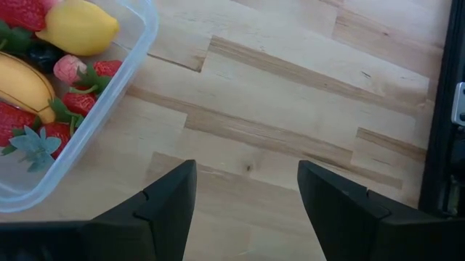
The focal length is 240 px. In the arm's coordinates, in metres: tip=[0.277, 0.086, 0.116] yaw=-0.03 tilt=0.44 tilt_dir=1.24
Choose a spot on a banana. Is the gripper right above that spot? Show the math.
Banana: pixel (26, 89)
Going straight down, the gripper lands at: (224, 157)
Error right in the picture ~ -0.160 m
Error up in the picture ~ 0.053 m
Picture right, in the arm's axes = (cos(yaw), sin(yaw)) = (cos(-0.03), sin(-0.03)) = (1.000, -0.030)
Picture up, in the arm's axes = (-sin(yaw), cos(yaw)) = (0.030, 1.000)
Move = error right * picture right + error up * picture up = -0.160 * (1.000, -0.030) + 0.053 * (0.030, 1.000) = (-0.158, 0.058) m
New position = tip + move = (0.277, 0.086) + (-0.158, 0.058) = (0.119, 0.144) m
Distance to move = sqrt((-0.158)**2 + 0.058**2) = 0.168 m
Lined up (within 0.02 m)? 0.168 >= 0.02, so no
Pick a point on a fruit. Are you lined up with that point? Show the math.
Fruit: pixel (81, 30)
Going straight down, the gripper lands at: (224, 157)
Error right in the picture ~ -0.120 m
Error up in the picture ~ 0.102 m
Picture right, in the arm's axes = (cos(yaw), sin(yaw)) = (cos(-0.03), sin(-0.03)) = (1.000, -0.030)
Picture up, in the arm's axes = (-sin(yaw), cos(yaw)) = (0.030, 1.000)
Move = error right * picture right + error up * picture up = -0.120 * (1.000, -0.030) + 0.102 * (0.030, 1.000) = (-0.117, 0.106) m
New position = tip + move = (0.277, 0.086) + (-0.117, 0.106) = (0.160, 0.192) m
Distance to move = sqrt((-0.117)**2 + 0.106**2) = 0.158 m
Lined up (within 0.02 m)? 0.158 >= 0.02, so no
